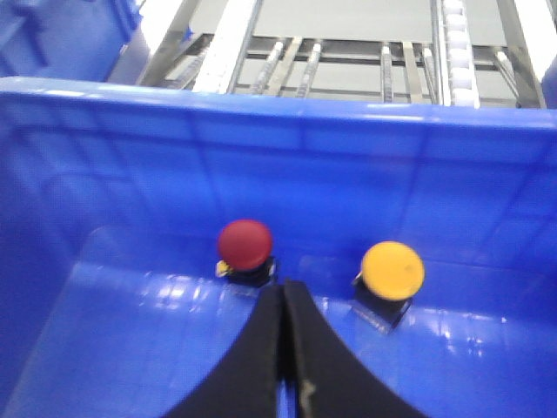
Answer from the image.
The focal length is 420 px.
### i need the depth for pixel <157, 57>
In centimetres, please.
52.2 cm

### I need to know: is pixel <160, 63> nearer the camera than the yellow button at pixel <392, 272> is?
Nope

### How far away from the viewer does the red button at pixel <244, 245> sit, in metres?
0.283 m

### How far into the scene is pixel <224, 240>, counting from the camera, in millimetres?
286 mm

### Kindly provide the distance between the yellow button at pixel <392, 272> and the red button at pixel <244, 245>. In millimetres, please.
97 mm

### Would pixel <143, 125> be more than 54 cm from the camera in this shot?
Nope

